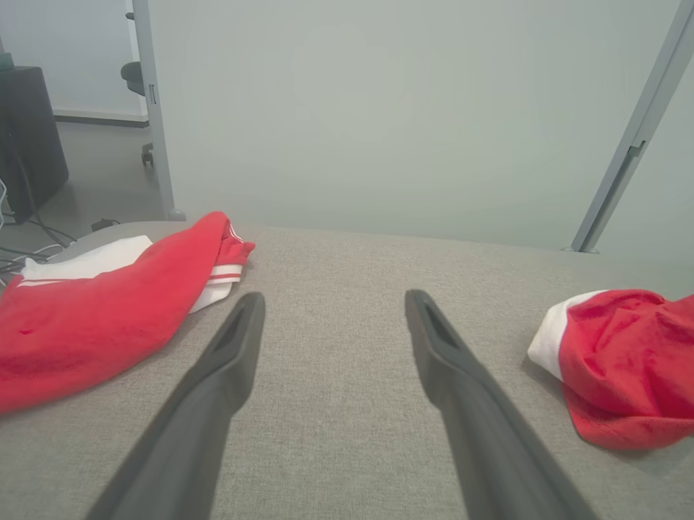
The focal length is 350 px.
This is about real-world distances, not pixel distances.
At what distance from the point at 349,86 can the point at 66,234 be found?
3.991 ft

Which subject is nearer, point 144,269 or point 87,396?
point 87,396

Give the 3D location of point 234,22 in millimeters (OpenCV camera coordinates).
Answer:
(-205, -434, 654)

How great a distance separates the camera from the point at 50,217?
1.382 m

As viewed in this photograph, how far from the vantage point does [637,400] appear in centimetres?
23.8

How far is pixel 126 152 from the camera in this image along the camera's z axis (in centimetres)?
215.6

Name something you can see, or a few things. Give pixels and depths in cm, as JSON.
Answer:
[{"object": "garment", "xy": [666, 361], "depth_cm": 24.7}]

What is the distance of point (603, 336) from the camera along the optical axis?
282mm

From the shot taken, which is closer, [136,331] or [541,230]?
[136,331]

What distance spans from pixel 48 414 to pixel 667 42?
3.516ft

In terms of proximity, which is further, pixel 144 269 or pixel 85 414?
pixel 144 269

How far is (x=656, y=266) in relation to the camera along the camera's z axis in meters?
0.538

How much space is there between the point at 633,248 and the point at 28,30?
3578 mm

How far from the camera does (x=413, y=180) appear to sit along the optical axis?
2.641 ft

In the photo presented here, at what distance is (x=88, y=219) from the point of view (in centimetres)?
140.4

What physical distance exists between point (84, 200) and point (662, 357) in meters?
1.926

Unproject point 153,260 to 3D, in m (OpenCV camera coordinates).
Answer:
(-0.168, 0.000, 0.306)

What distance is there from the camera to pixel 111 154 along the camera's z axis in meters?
2.106
